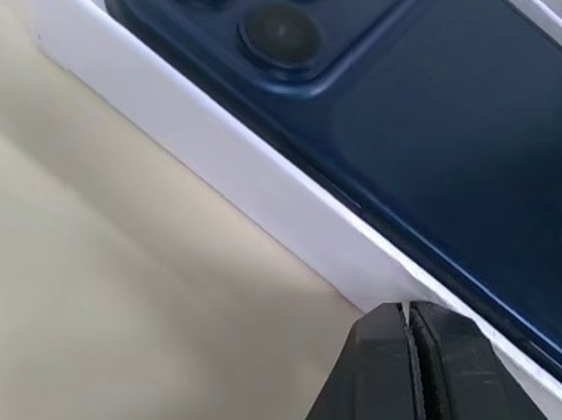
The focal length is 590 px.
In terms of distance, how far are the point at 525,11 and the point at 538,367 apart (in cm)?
8.9

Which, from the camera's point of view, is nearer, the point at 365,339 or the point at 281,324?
the point at 365,339

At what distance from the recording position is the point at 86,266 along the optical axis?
10.7 cm

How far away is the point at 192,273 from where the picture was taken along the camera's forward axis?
0.363 ft

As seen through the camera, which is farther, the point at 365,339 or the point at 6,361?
the point at 6,361

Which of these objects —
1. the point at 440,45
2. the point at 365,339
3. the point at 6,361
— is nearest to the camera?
the point at 365,339

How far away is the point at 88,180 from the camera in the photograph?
115 mm

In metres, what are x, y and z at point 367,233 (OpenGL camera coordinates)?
(0.014, -0.004, -0.094)

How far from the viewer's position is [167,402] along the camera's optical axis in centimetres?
9.8

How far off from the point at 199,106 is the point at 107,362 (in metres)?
0.04

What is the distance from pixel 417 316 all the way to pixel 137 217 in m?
0.06

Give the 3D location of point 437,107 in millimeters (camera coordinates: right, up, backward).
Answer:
(30, 20, -112)

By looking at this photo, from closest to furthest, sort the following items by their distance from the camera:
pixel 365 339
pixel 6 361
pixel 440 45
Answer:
pixel 365 339 → pixel 6 361 → pixel 440 45

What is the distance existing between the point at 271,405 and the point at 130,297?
31 mm

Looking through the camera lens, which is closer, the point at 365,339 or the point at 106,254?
the point at 365,339

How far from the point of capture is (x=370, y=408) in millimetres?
62

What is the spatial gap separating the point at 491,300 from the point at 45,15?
0.300ft

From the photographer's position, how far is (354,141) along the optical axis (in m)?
0.10

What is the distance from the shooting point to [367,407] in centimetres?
6.3

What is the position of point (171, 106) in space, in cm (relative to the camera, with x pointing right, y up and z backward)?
(-1.8, 1.8, -10.6)

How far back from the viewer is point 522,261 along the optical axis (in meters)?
0.10

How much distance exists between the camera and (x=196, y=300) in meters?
0.11
